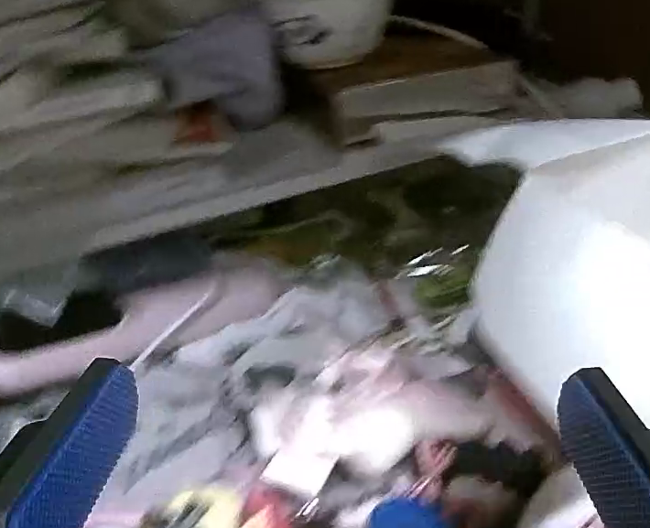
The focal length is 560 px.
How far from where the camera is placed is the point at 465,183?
47.6 cm

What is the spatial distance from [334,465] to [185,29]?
338mm

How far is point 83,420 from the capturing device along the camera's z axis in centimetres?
9.1

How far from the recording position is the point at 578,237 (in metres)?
0.213

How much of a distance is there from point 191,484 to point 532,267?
0.187m

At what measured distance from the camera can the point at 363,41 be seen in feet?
1.337

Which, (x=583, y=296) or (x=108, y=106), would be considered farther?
(x=108, y=106)

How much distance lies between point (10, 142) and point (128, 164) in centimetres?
8.6

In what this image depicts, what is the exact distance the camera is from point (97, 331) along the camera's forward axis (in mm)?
307

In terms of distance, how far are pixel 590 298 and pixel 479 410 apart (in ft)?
0.329

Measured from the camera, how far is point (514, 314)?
0.754 feet

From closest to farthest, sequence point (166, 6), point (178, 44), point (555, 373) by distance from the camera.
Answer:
point (555, 373) → point (178, 44) → point (166, 6)

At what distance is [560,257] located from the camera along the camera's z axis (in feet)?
0.712

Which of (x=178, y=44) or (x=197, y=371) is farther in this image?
(x=178, y=44)

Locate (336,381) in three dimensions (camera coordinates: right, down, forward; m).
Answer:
(0.006, 0.060, 0.285)

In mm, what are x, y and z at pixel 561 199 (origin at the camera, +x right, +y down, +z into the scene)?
(102, -26, 227)

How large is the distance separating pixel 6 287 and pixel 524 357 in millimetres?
278

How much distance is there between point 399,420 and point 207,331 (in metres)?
0.140

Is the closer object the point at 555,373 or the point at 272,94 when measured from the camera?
the point at 555,373

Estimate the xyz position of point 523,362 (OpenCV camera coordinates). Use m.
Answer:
(0.080, 0.041, 0.216)

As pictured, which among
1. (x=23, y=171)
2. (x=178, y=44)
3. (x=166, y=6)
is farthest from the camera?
(x=166, y=6)

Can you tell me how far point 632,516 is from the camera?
77 millimetres

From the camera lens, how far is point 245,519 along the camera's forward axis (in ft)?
0.719
